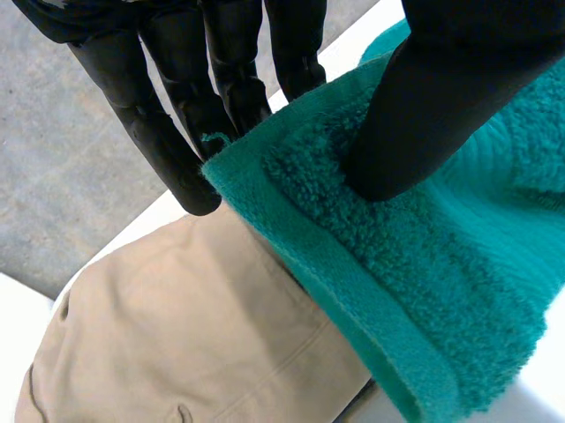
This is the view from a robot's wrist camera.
[request] Where in the image do you see the beige cloth, and how far from the camera (in inches)? If something is missing from the image, reply "skip".
[reply] 177,335, 7.9 inches
[request] Guess how far the surface at 177,330 is from the lens. Measure in inches. Just the number.
[reply] 8.0
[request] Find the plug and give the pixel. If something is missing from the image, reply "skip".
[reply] skip
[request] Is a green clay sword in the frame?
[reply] no
[request] What's the distance from my viewpoint to the surface at 59,401? Measure in inches. Just the number.
[reply] 7.7
